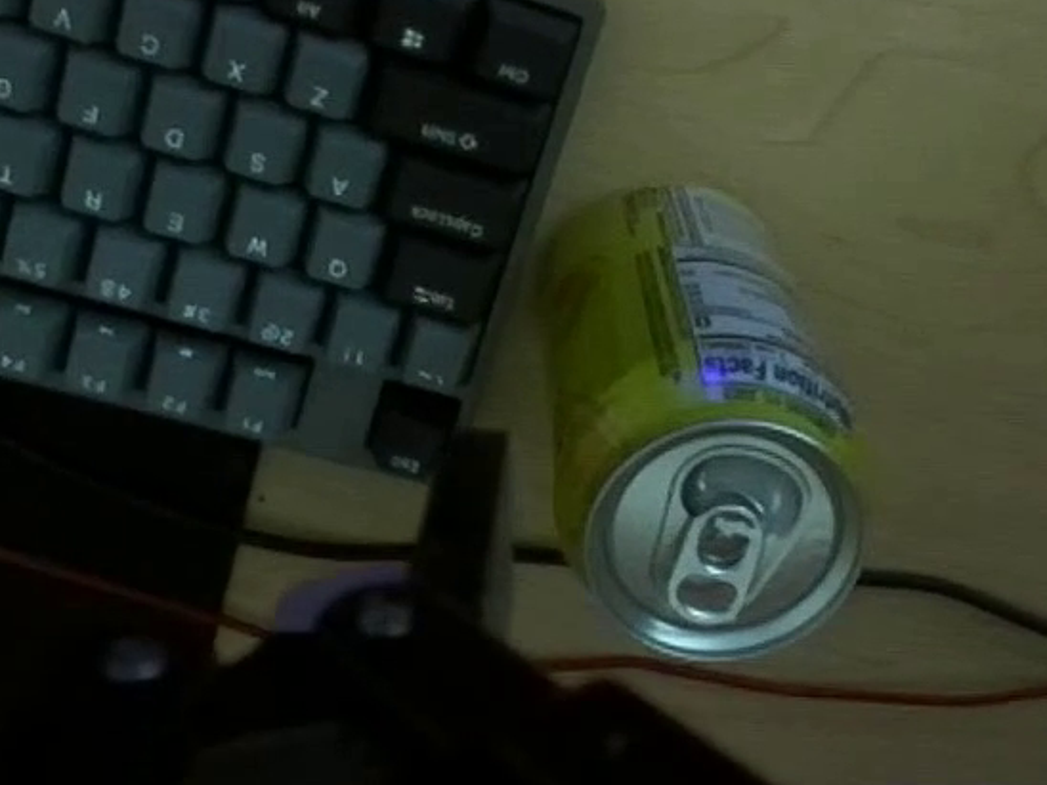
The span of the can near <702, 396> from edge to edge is 2.4 in.
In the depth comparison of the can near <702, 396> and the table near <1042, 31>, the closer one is the can.
